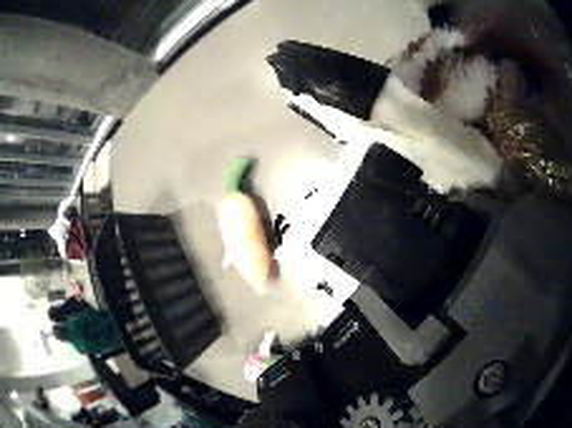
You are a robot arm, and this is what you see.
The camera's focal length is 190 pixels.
Q1. the surface at (142, 144) or the surface at (245, 86) nearer to camera
A1. surface at (245, 86)

Q2. Which has more distance from the camera: the surface at (149, 212) or the surface at (215, 247)?
A2. surface at (149, 212)

Q3. Which is farther away in this picture, the surface at (187, 144) or the surface at (157, 278)?
A3. surface at (187, 144)

Q4. How far away does the surface at (275, 112) sit from the point where this was shot in centimetres?
A4. 28.5

Q5. Using depth, how far is the surface at (187, 144) from the surface at (275, 112) in centimetres?
A5. 21.9

